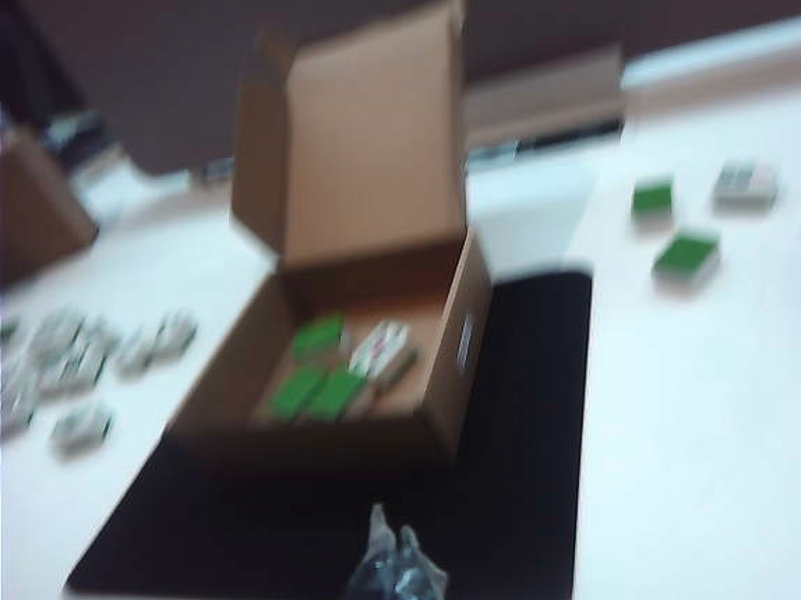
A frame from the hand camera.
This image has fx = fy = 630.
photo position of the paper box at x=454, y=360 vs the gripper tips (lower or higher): higher
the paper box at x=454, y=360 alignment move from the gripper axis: right by 0.3 centimeters; down by 18.1 centimeters
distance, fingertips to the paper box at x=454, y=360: 33.9 centimeters
